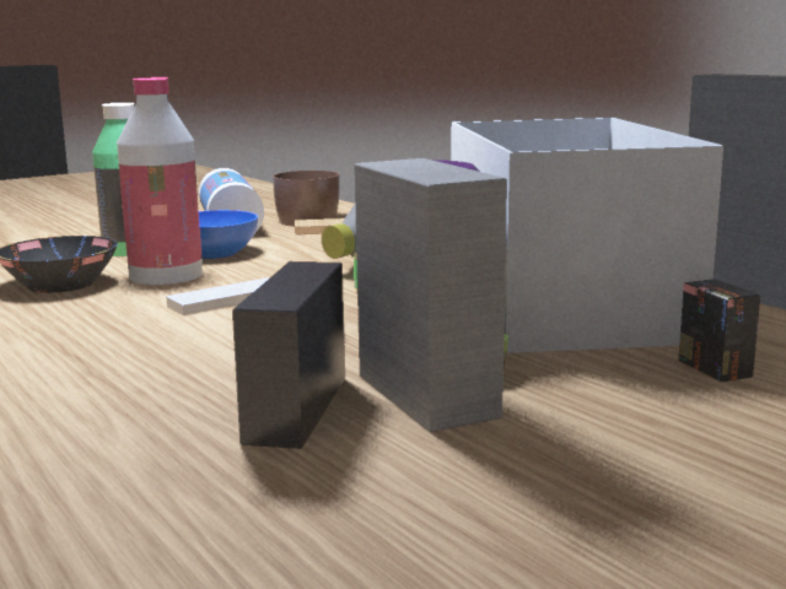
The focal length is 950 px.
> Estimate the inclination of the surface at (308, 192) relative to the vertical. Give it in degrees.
Around 2 degrees
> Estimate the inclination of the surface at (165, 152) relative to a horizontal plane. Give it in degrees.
Around 90 degrees
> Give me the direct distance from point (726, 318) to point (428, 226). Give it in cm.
Around 20.8 cm
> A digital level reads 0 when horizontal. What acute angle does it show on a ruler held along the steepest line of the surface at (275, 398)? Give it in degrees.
Around 90 degrees
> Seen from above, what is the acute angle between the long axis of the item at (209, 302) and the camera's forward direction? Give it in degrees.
Around 54 degrees
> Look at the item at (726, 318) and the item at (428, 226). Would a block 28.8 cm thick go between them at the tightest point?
No
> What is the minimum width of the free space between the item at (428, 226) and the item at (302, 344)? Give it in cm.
Around 0.9 cm
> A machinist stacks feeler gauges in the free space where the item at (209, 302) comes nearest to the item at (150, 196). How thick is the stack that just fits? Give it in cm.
Around 6.5 cm
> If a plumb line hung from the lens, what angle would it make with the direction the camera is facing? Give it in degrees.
Around 75 degrees
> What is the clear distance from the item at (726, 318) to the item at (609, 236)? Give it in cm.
Around 2.7 cm
